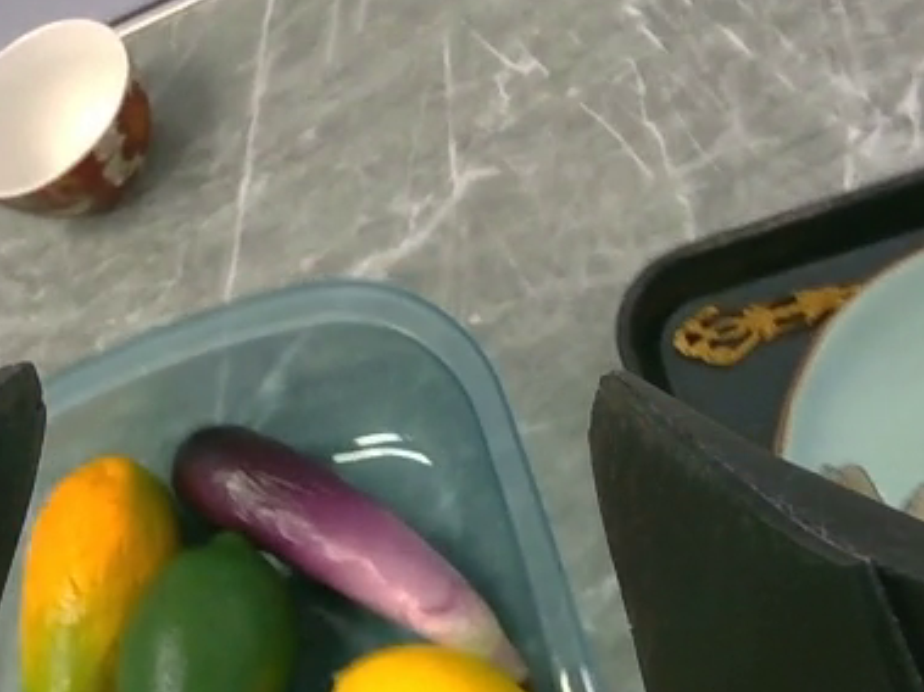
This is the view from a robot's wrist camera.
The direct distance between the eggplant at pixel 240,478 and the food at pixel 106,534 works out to 2 inches.
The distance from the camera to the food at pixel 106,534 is 15 inches.
